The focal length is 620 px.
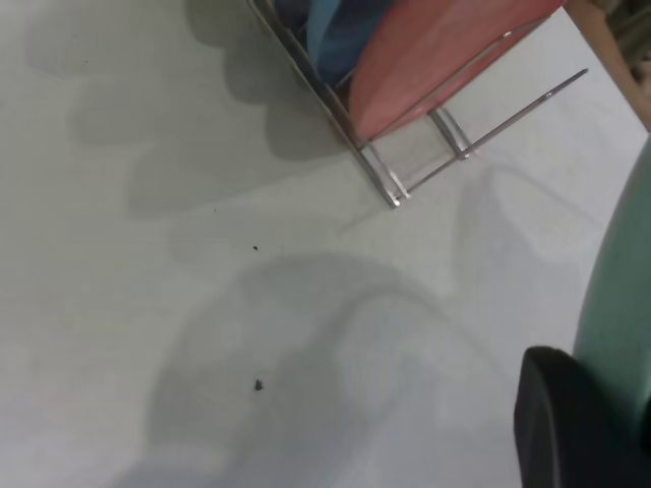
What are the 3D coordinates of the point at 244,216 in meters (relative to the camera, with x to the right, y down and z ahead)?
(-0.042, -0.017, 0.296)

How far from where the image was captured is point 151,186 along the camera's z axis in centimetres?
27.3

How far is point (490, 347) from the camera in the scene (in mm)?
362

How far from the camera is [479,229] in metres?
0.392

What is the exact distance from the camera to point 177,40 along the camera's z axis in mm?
310

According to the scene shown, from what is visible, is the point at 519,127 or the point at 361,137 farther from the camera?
the point at 519,127

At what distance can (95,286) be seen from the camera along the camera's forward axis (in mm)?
244

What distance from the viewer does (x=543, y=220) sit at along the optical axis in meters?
0.437

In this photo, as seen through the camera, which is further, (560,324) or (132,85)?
(560,324)

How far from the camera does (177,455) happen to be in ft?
0.787

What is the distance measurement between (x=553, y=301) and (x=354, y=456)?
0.642 ft

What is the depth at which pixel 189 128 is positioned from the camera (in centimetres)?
29.5

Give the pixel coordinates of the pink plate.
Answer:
(438,51)

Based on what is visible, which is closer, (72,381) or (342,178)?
(72,381)

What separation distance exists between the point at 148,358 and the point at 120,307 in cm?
2.3

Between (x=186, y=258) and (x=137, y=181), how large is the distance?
0.129 feet

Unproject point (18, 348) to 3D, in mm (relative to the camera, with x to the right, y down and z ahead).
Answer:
(-110, 34, 221)

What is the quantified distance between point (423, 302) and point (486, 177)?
0.119 meters
